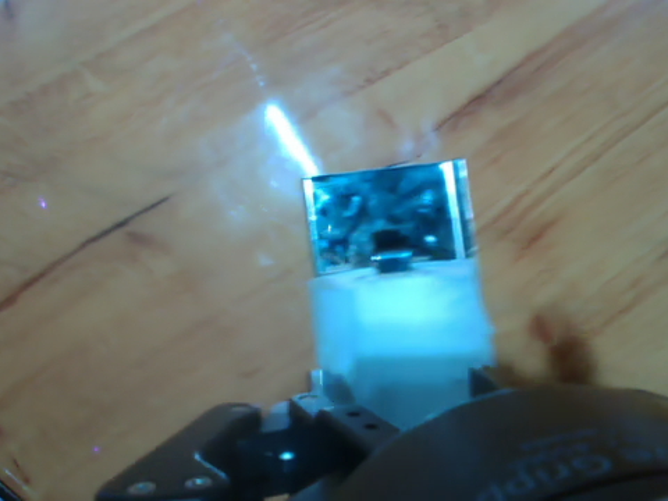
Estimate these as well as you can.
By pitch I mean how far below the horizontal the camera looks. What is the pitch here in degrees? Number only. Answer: 89
